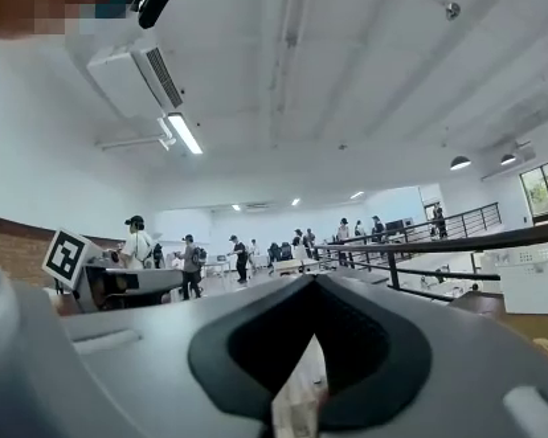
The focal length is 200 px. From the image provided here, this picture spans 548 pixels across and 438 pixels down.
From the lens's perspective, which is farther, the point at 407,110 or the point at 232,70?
the point at 407,110

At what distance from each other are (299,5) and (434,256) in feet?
21.687

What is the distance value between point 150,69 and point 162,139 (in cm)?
131.4

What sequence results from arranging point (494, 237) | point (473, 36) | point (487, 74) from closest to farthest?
point (494, 237)
point (473, 36)
point (487, 74)

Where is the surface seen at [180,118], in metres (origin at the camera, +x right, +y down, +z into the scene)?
(-1.309, -1.278, 2.426)

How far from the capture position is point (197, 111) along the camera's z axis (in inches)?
126.41

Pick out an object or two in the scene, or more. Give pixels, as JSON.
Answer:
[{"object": "container", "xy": [543, 277]}]

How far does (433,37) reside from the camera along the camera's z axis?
5.092ft

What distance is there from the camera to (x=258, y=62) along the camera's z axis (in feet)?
7.461

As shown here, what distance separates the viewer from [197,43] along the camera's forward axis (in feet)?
6.204

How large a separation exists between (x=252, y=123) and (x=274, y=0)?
8.114ft

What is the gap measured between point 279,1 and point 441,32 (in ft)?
8.114

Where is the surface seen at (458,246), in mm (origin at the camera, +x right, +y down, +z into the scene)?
(1063, 223, 883)

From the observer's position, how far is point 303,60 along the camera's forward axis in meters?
2.300

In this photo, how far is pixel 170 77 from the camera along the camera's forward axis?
5.558ft

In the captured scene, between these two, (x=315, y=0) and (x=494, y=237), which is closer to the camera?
(x=494, y=237)

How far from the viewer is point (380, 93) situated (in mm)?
2975

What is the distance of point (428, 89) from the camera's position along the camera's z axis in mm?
2644
